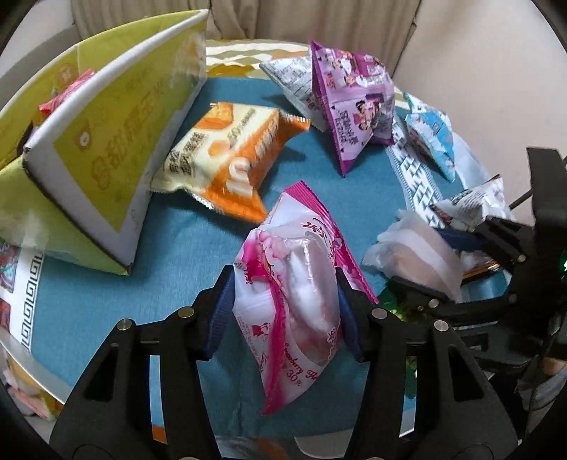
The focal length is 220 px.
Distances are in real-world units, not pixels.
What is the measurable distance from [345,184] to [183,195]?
15.1 cm

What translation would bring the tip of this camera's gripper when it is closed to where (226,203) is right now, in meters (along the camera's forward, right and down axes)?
(0.008, -0.037, -0.045)

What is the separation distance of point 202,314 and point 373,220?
16.5 cm

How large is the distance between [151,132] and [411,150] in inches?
12.74

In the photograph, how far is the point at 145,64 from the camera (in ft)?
0.349

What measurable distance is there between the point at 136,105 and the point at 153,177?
0.064m

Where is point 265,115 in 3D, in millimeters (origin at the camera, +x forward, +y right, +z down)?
(156, -14, -82)

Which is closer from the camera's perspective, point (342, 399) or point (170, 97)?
point (342, 399)

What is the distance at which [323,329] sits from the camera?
7.8 centimetres

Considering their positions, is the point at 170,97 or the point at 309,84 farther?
the point at 309,84

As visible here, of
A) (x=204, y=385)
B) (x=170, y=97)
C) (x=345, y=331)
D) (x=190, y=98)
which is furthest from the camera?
(x=190, y=98)

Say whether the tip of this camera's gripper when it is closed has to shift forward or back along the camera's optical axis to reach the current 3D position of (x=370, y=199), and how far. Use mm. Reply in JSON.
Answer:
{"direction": "forward", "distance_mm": 71}

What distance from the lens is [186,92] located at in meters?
0.207

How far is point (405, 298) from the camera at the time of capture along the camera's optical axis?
0.121m

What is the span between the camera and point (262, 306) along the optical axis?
9.0 centimetres

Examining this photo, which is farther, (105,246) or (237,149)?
(237,149)

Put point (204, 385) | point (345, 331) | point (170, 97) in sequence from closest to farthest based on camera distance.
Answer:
point (345, 331) → point (204, 385) → point (170, 97)

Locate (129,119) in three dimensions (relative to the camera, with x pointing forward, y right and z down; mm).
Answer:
(111, -106, -69)

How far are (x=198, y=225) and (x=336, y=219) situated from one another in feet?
0.367

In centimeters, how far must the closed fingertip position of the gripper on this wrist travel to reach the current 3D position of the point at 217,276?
4.6

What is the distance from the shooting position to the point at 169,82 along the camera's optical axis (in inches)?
6.19

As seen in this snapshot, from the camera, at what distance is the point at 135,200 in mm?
136

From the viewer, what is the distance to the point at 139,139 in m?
0.130

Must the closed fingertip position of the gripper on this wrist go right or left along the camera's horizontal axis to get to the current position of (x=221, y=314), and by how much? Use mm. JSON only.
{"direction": "left", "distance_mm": 25}

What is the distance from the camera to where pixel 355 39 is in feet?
3.037

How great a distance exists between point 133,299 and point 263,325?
0.101m

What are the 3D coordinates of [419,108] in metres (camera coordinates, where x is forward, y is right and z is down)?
(0.253, 0.208, -0.170)
